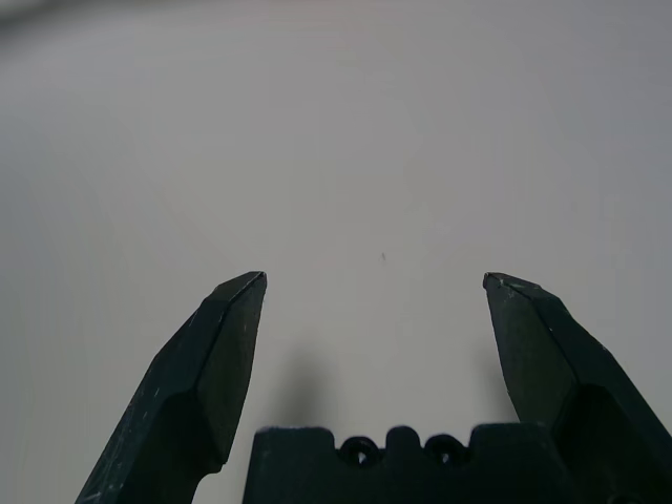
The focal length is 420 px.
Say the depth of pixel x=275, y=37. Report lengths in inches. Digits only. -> 12.7
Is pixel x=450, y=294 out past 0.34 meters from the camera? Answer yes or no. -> No.
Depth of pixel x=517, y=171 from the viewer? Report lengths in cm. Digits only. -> 23.8
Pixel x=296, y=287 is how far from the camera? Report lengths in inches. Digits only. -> 7.0
